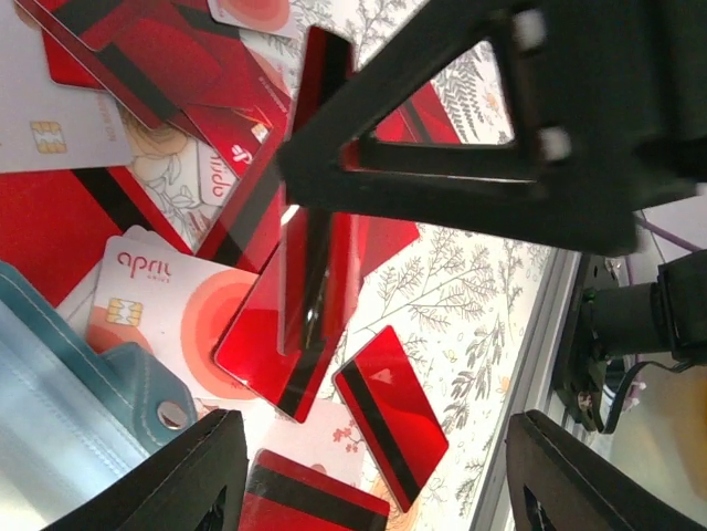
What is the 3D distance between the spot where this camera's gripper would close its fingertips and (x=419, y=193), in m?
0.053

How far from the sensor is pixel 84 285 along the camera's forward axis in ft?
0.547

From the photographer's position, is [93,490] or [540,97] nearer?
[540,97]

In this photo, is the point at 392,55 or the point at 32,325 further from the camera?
the point at 32,325

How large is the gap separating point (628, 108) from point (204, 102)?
0.595 feet

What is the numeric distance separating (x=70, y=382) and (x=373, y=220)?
0.569 ft

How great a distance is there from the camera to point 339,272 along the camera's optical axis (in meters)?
0.144

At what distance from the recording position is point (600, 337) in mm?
423

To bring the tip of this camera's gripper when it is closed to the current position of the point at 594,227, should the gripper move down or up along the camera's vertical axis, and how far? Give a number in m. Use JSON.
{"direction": "up", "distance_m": 0.042}

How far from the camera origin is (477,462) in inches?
11.80

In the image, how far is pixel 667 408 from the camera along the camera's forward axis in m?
0.572

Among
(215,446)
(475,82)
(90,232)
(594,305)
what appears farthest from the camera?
(594,305)

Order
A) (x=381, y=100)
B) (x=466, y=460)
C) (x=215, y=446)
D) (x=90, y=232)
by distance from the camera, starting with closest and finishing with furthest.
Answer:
(x=215, y=446) → (x=381, y=100) → (x=90, y=232) → (x=466, y=460)

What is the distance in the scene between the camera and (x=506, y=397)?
0.338m

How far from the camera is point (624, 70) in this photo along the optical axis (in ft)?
0.254

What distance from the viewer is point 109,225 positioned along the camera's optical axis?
0.177 m

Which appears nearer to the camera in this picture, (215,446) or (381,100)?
(215,446)

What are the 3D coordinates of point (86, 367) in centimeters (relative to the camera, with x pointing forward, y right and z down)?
(15.5, -8.5, 3.3)

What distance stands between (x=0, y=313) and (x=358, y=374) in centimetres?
15.4

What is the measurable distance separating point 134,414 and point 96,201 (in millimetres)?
84

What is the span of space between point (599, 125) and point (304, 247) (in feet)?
0.251

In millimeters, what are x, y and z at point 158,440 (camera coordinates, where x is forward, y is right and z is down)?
(129, -52, 47)

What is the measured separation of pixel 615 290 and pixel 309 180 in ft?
1.313

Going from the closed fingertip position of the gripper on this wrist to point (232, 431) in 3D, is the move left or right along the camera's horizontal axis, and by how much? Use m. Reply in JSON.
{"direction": "left", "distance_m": 0.027}

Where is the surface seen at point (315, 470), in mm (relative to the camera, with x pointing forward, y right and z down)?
(215, -17, 92)

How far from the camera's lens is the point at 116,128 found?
185mm

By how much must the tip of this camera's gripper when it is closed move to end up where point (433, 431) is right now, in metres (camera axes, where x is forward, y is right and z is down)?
(0.181, 0.041, 0.062)
